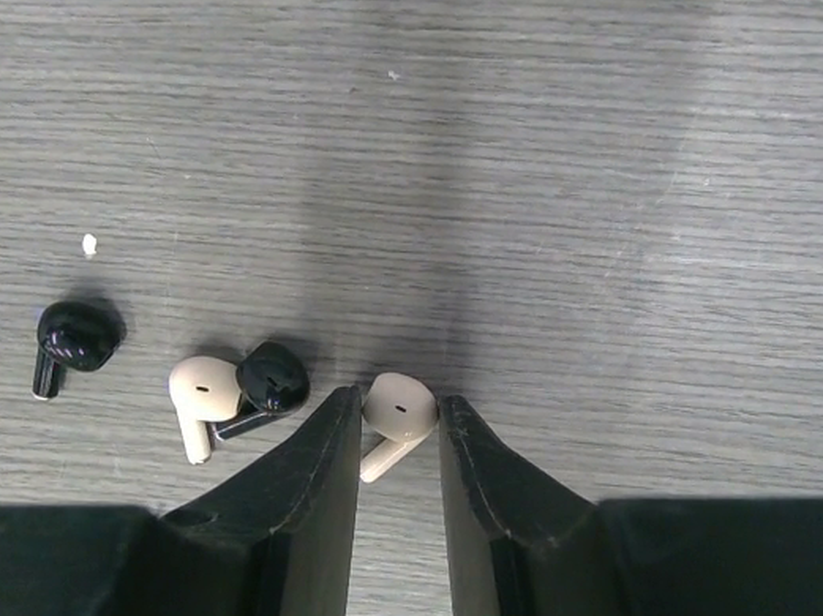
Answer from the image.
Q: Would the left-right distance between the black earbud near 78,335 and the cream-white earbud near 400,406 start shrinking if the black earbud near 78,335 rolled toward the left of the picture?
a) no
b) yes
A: a
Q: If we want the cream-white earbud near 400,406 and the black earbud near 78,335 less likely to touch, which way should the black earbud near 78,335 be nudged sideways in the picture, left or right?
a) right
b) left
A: b
